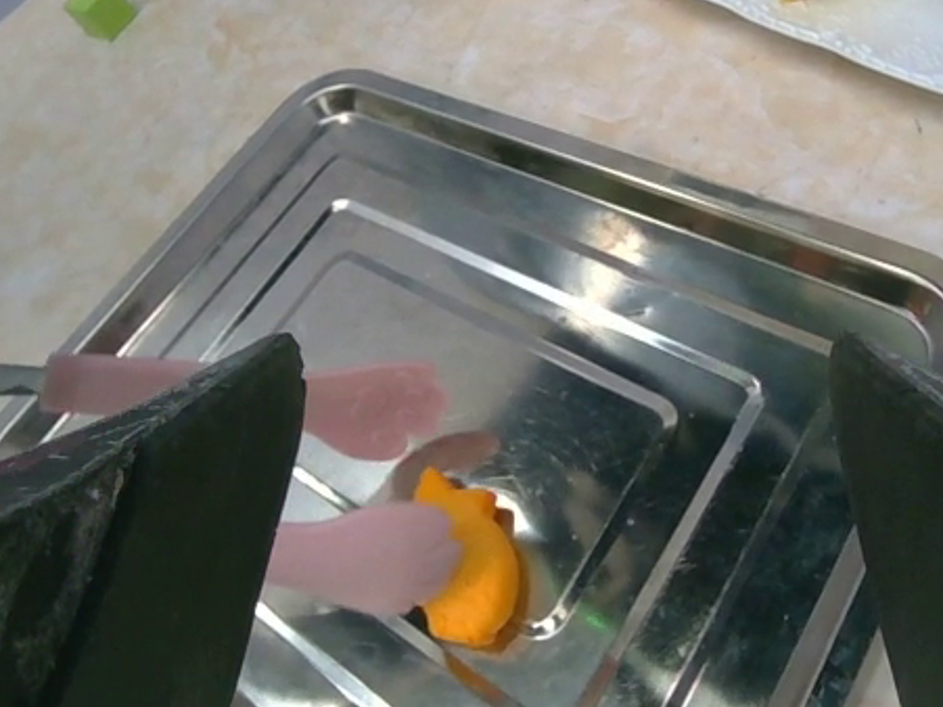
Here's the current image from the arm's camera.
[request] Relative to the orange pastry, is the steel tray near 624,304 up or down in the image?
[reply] up
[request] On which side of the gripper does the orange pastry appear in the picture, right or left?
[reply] left
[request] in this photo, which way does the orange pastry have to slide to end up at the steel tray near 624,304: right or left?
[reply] right
